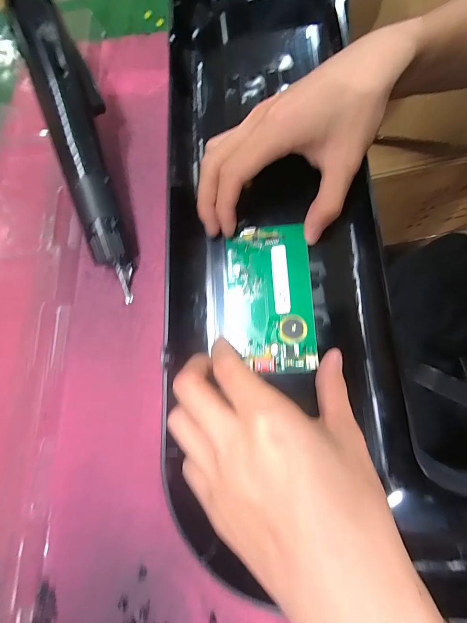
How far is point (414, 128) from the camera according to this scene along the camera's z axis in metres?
0.411

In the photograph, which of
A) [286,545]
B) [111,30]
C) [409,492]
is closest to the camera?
[286,545]

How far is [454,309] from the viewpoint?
347mm

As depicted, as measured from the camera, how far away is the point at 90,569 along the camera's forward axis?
0.207m

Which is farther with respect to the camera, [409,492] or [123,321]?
[123,321]

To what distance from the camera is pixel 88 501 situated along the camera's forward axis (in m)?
0.217

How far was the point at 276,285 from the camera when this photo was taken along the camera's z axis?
0.734ft

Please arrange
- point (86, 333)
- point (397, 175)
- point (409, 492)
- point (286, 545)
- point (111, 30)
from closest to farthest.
1. point (286, 545)
2. point (409, 492)
3. point (86, 333)
4. point (111, 30)
5. point (397, 175)

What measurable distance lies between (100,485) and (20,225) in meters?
0.228

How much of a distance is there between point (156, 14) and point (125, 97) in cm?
12.2

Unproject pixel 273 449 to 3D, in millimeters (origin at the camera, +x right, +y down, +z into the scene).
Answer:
(18, 61, 139)

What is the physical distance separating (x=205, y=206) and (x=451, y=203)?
597mm

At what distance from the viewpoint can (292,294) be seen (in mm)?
222

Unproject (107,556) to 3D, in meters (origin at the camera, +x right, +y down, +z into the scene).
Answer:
(-0.082, 0.160, 0.207)

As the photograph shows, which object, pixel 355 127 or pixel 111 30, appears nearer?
pixel 355 127

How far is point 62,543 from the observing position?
214 millimetres

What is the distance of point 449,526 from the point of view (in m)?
0.175

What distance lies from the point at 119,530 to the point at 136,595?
0.124ft

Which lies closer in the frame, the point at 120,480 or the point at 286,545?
the point at 286,545

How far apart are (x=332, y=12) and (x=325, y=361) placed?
0.356m

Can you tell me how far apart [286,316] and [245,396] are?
0.078 meters

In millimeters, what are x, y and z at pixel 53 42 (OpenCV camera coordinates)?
(-129, -193, 219)

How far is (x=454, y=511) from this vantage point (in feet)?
0.579
